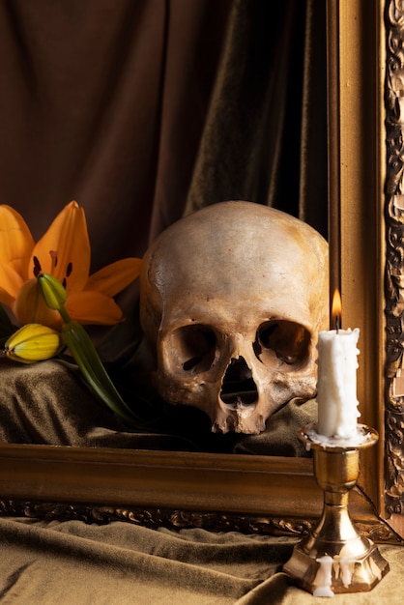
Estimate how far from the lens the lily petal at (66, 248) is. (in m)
0.996 metres
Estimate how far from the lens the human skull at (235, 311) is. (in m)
0.885 metres
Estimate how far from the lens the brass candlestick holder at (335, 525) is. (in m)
0.791 metres
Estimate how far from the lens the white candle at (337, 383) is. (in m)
0.763 metres
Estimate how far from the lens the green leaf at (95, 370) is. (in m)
0.943 metres
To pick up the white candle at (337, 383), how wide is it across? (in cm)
2.3 centimetres
